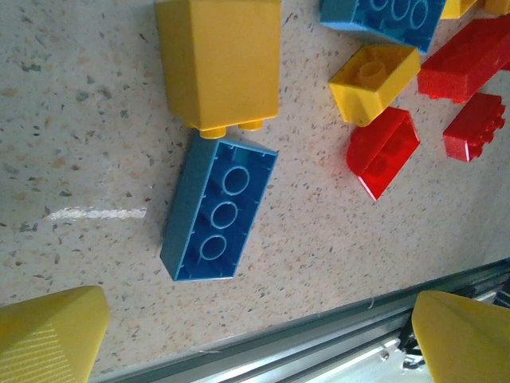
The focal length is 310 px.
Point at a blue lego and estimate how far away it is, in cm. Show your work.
Position in the image: (221, 185)
Opposite edges: (174, 199), (251, 224)
Span in the image = sqrt((251 - 174)^2 + (224 - 199)^2) = 81 px
Real span: about 3.6 cm
Distance = focal length * real span / span in the image = 310 * 3.6 / 81 = 13.8 cm
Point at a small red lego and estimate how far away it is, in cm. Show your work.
Position in the image: (383, 145)
Opposite edges: (357, 176), (407, 110)
Span in the image = sqrt((407 - 357)^2 + (176 - 110)^2) = 83 px
Real span: about 4.7 cm
Distance = focal length * real span / span in the image = 310 * 4.7 / 83 = 17.6 cm
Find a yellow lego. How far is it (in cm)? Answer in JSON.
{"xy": [220, 44], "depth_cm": 9.3}
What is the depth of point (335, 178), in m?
0.201
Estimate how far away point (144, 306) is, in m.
0.158
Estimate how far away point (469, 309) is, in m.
0.076
